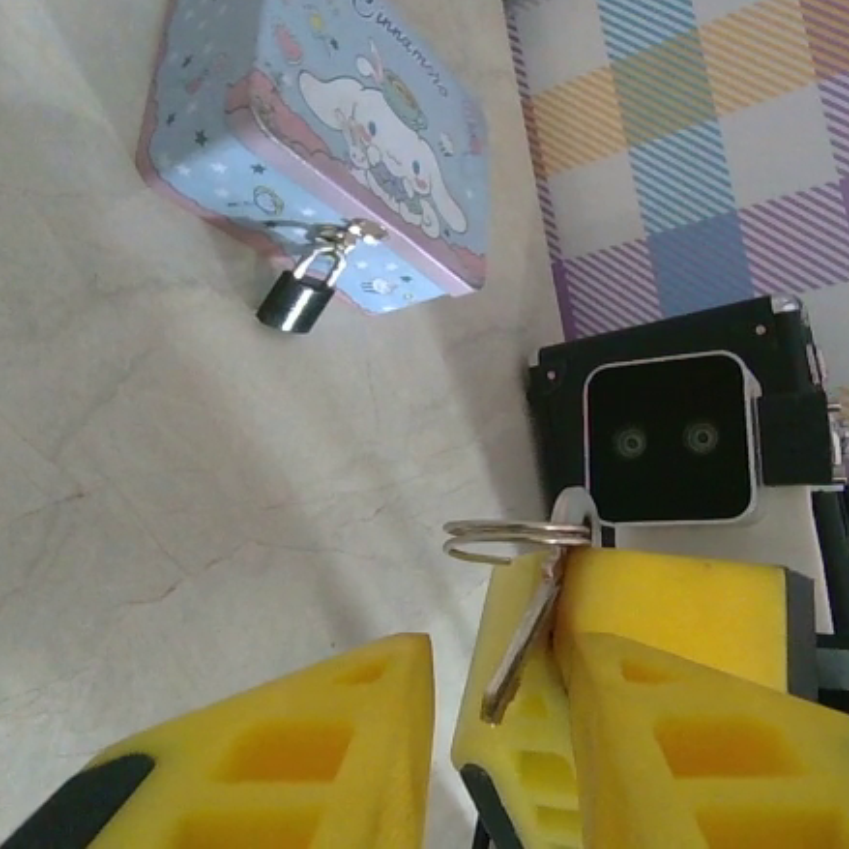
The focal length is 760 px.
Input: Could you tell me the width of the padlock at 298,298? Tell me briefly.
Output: About 25 mm across.
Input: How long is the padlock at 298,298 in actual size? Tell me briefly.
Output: Somewhere around 50 mm.
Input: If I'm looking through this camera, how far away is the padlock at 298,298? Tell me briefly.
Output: It's roughly 371 mm from the lens.
